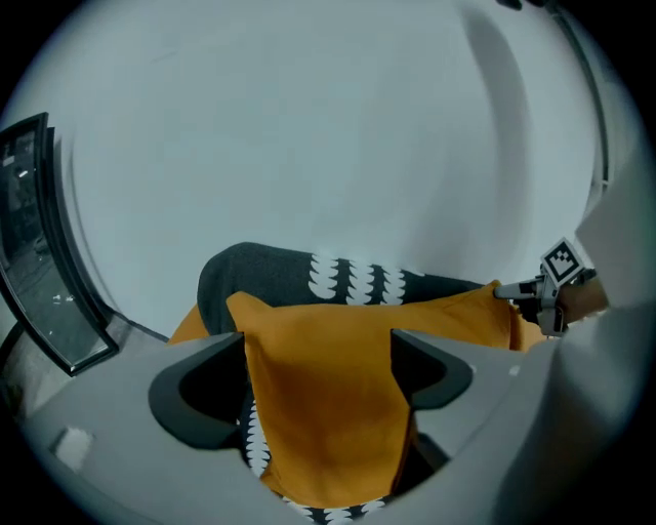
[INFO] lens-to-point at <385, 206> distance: 25.8 cm
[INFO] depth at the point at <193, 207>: 22.8 cm
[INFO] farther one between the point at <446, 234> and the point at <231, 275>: The point at <446, 234>
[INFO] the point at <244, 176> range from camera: 21.8 cm
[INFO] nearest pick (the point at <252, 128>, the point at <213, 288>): The point at <252, 128>
